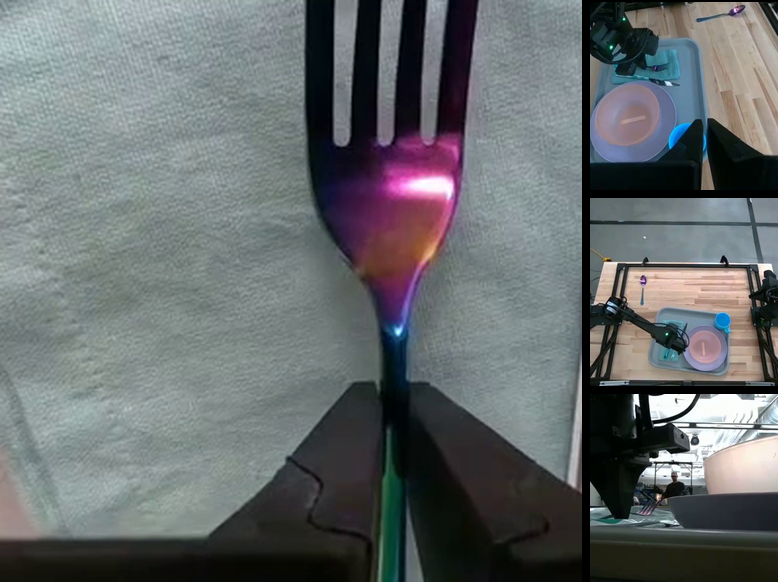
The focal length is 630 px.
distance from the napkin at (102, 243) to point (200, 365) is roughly 2.8 centimetres
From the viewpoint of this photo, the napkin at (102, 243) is 11.5 centimetres away.
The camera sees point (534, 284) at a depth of 11.4 centimetres.
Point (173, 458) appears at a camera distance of 12.2 centimetres.
